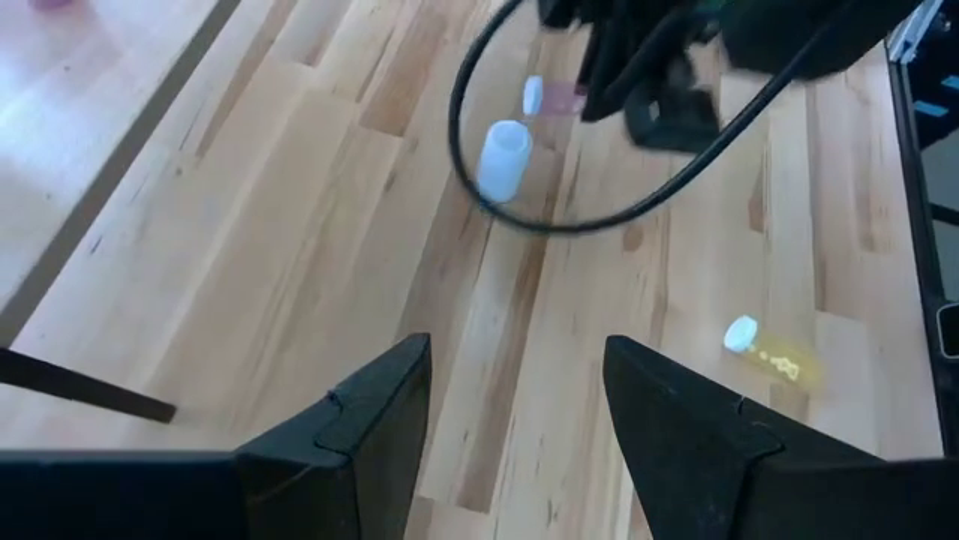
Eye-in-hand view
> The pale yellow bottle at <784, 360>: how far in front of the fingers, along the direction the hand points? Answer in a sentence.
Counting only the direction the gripper points, the pale yellow bottle at <784, 360> is ahead of the jaw tips by 0.222 m.
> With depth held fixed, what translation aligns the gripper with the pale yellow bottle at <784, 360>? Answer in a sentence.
In the wrist camera view, aligning the jaws with the pale yellow bottle at <784, 360> takes a move of 0.216 m right and 0.129 m down.
